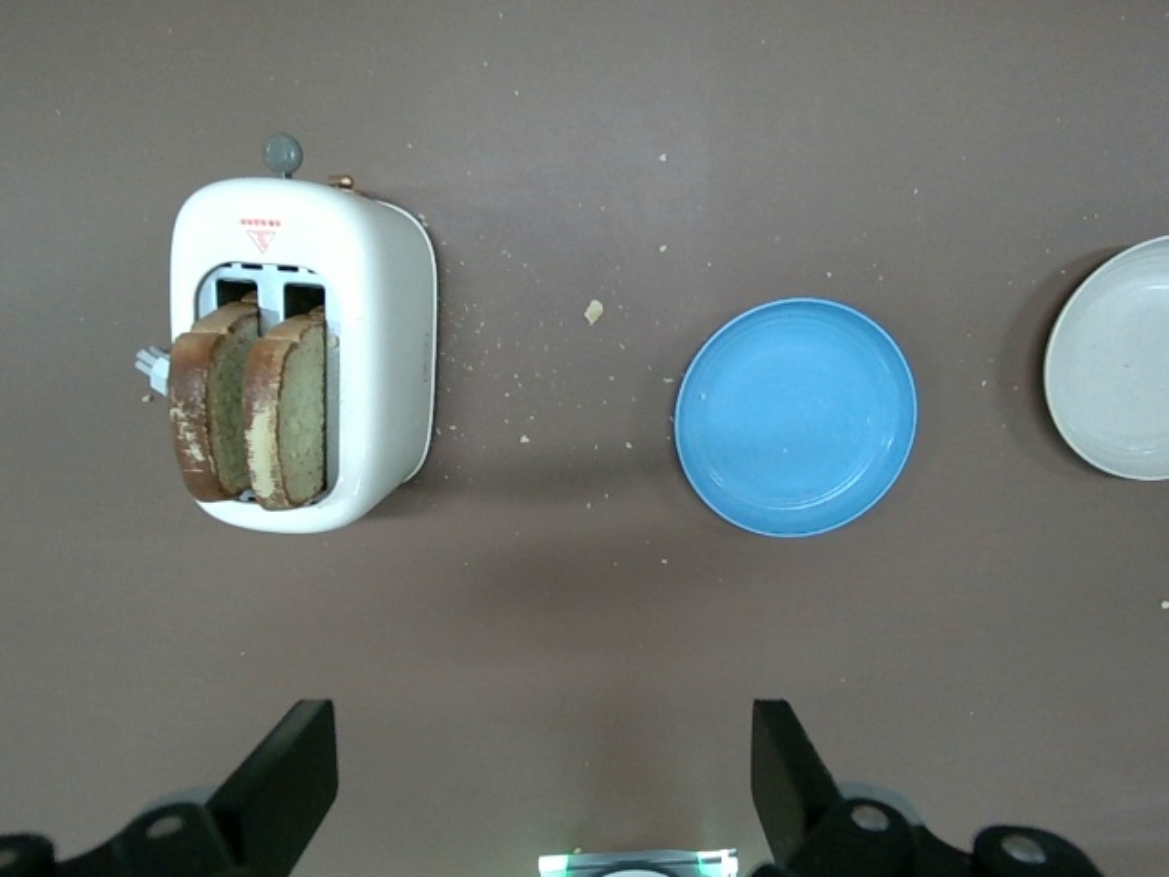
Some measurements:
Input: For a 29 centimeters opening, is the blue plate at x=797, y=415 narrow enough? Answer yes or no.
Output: Yes.
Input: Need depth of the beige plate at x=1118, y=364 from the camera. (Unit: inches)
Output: 23.1 inches.
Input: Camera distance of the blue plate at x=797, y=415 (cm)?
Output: 59.6 centimeters.
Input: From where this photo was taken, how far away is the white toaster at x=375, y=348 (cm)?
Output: 43.0 centimeters.
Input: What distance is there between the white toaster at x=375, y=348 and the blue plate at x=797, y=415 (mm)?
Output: 349 millimeters.
